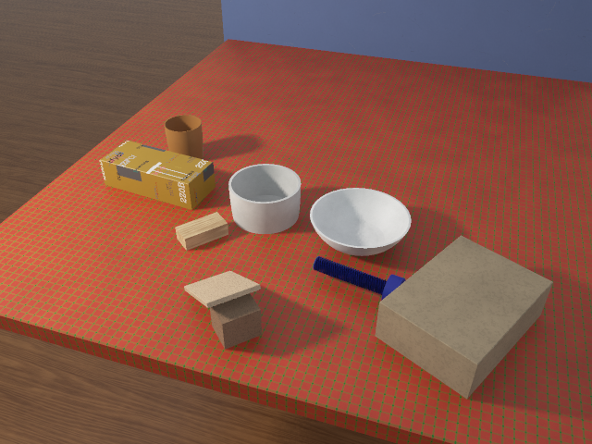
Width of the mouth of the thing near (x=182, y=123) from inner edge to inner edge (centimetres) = 5.9
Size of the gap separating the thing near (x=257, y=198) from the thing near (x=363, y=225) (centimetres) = 2.6
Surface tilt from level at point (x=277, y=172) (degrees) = 89
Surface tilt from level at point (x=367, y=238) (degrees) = 0
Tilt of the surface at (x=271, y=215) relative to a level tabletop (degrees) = 88
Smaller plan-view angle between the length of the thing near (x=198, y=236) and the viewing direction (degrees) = 56
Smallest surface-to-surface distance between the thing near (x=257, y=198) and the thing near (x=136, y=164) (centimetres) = 5.3
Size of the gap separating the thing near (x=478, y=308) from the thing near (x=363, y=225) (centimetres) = 6.0
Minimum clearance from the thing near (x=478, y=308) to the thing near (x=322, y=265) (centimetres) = 0.5
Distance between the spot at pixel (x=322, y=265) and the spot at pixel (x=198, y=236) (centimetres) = 18.1
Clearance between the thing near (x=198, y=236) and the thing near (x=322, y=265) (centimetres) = 14.7
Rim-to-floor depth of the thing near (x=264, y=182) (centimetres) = 5.3
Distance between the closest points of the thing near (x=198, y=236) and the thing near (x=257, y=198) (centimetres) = 1.9
